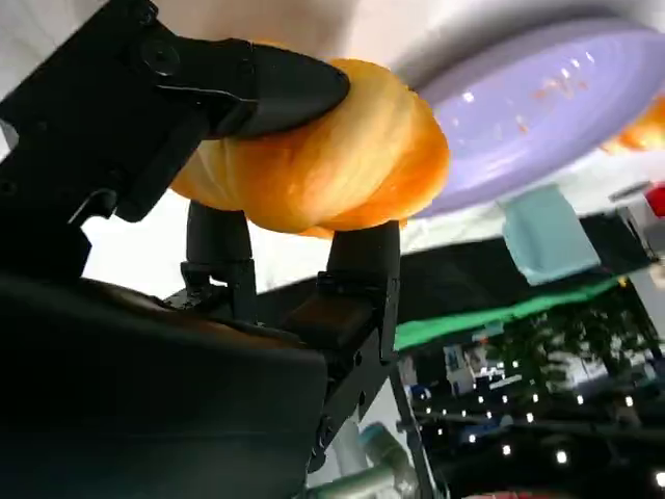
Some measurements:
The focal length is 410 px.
**Question:** From where this photo was taken, how far away is the spot at pixel (506, 370)? Round it. Answer in a sentence.
**Answer:** The camera is 4.1m from the spot at pixel (506, 370).

**Question:** Give me the range from the camera to the spot at pixel (604, 324). Round it. Tell me briefly.
**Answer:** Maybe 3.6m.

**Question:** What's the distance from my viewpoint to the spot at pixel (573, 99)? Round it. Tell me briefly.
**Answer:** Maybe 0.3m.

